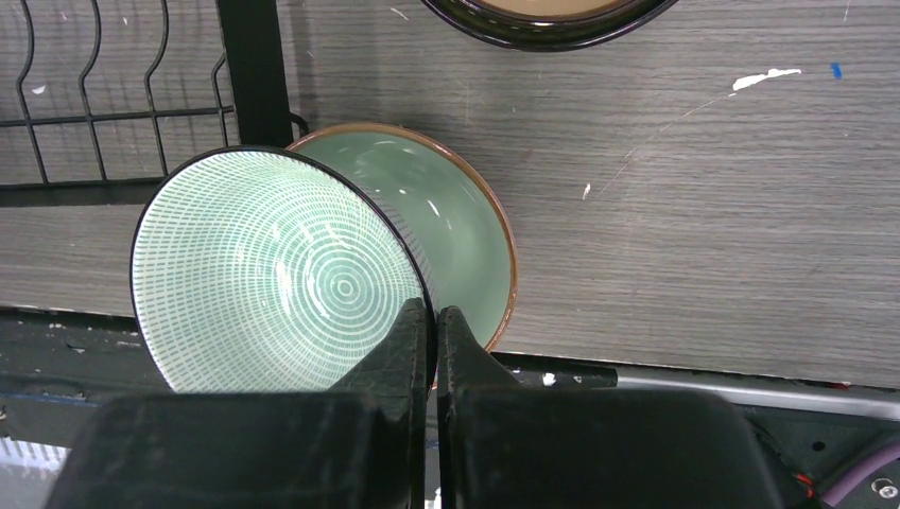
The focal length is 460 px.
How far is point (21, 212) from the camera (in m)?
0.280
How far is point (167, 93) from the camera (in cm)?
24.3
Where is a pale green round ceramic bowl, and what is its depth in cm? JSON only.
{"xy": [388, 159], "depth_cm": 18.2}
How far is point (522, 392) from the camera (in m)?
0.035
